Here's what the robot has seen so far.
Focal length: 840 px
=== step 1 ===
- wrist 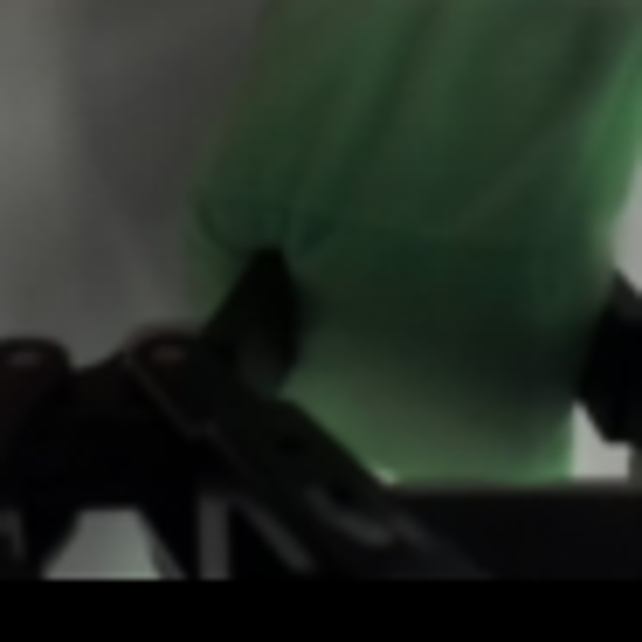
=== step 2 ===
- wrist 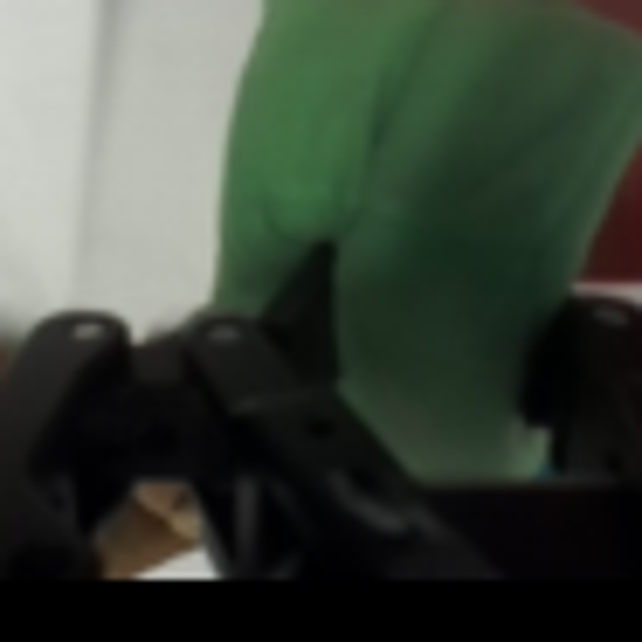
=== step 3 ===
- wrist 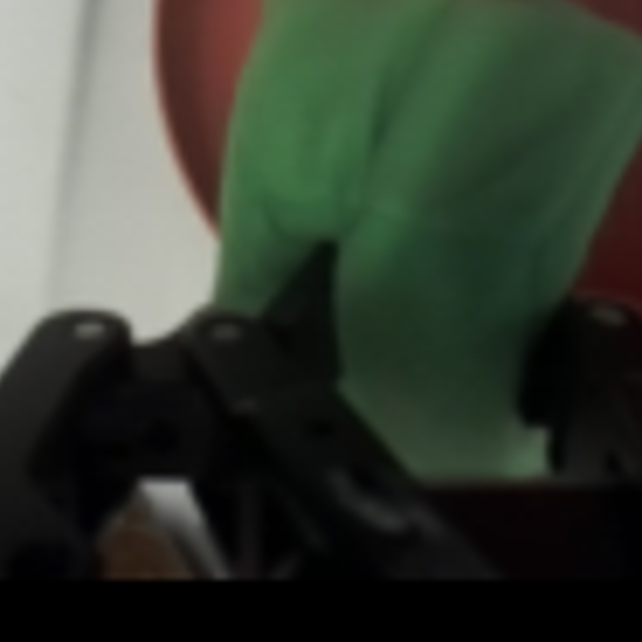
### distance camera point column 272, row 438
About 91 millimetres.

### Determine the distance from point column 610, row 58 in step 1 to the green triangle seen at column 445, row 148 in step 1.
About 29 millimetres.

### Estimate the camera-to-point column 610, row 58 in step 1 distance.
About 126 millimetres.

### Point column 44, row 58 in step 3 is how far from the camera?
About 271 millimetres.

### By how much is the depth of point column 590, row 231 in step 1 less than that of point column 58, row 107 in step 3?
148 millimetres.

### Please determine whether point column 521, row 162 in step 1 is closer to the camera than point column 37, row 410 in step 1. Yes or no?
No.

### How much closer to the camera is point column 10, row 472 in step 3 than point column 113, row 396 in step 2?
23 millimetres.

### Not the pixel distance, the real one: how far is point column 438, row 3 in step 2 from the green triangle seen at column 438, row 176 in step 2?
About 29 millimetres.

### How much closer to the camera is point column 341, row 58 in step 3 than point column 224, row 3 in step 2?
163 millimetres.

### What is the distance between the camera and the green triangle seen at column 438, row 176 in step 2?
About 132 millimetres.

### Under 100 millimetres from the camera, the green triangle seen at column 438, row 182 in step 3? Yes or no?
No.

